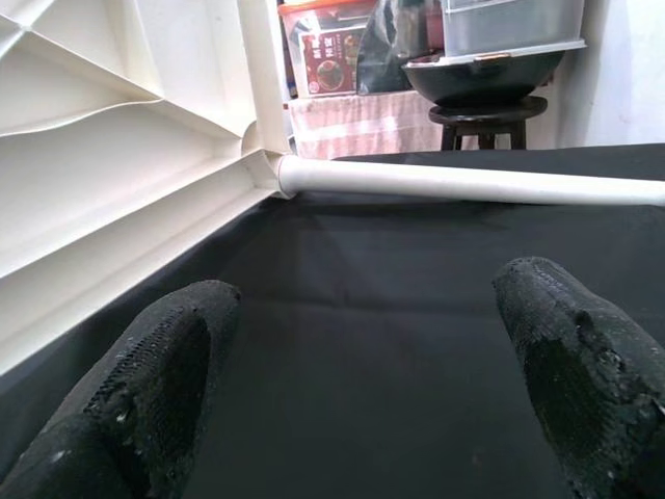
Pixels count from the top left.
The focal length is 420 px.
Answer this for the image: the point at (153,205) closer to the camera than the point at (533,213)?
Answer:
yes
What's the distance between the point at (595,373) and the point at (491,254) in metres?
Answer:
Around 0.289 m.
Give an estimate of the distance between the point at (153,205) and the point at (533,213). Use metres.
Answer:
They're about 0.335 m apart.
